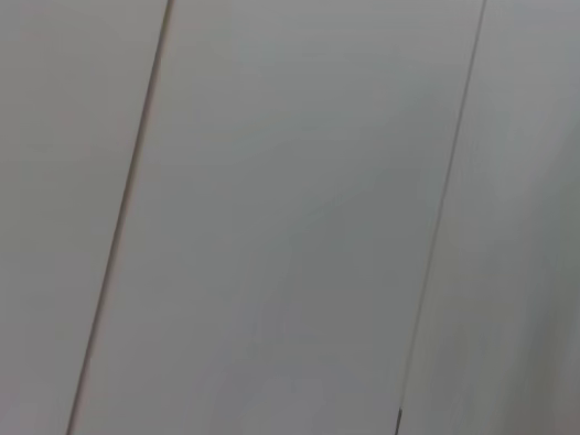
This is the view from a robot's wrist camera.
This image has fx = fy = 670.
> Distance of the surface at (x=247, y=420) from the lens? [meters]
0.481
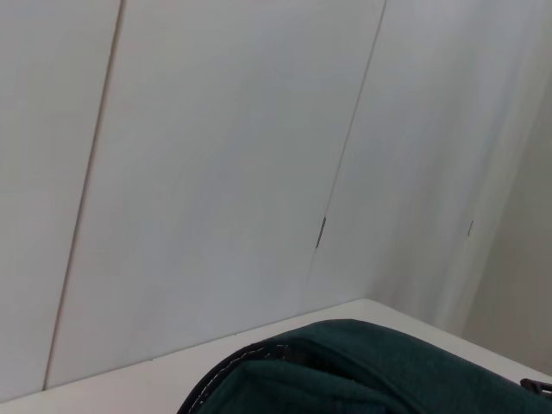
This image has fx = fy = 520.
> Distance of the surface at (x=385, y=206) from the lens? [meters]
0.836
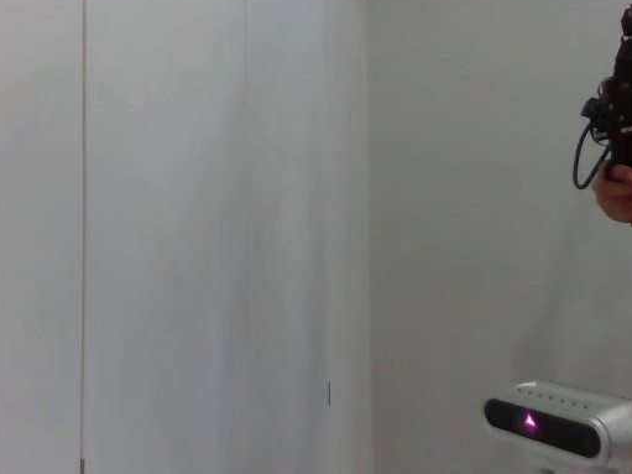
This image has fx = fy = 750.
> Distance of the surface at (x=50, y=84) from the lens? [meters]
0.600
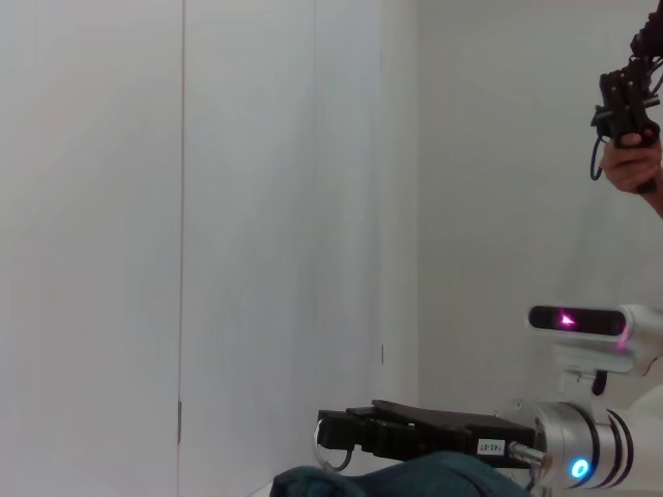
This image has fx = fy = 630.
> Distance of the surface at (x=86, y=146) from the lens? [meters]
0.530
